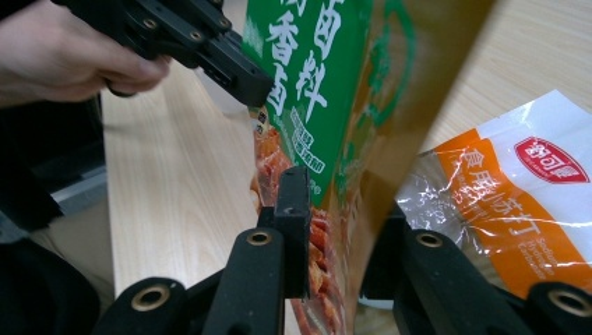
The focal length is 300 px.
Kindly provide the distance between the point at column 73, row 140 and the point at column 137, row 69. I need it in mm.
approx. 1096 mm
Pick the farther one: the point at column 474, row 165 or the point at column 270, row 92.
the point at column 474, row 165
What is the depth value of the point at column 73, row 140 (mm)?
approx. 1050 mm
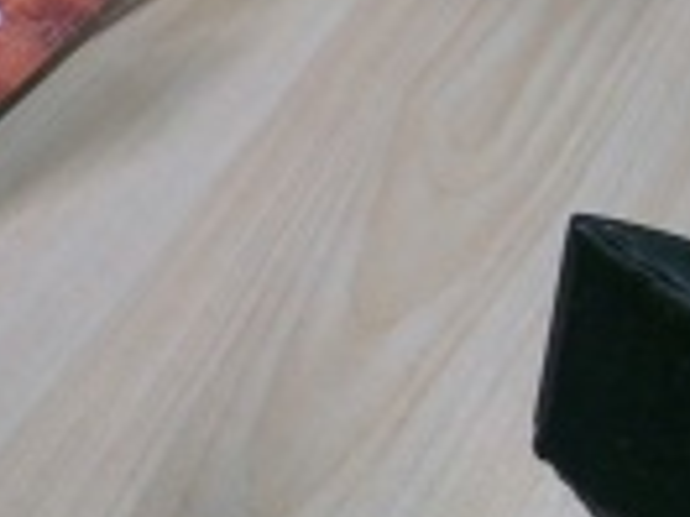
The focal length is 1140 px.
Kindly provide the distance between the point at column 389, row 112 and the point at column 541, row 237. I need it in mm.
approx. 38 mm
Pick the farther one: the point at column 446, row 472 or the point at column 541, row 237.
the point at column 541, row 237
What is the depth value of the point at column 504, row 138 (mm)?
approx. 245 mm
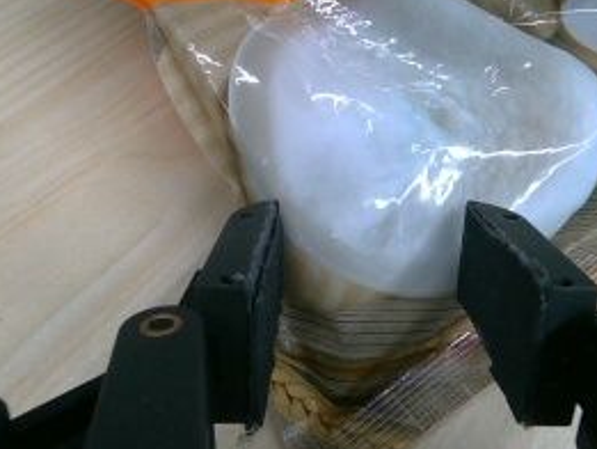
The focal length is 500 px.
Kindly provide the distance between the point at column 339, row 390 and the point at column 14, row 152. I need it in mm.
approx. 116 mm
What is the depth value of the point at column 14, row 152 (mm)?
approx. 148 mm
